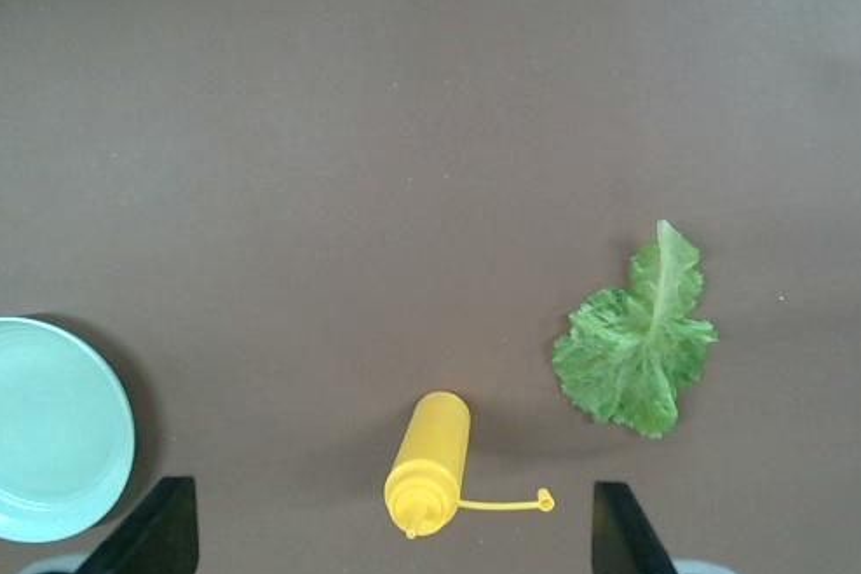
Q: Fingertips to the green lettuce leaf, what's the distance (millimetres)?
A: around 391 mm
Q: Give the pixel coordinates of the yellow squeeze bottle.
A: (431, 461)
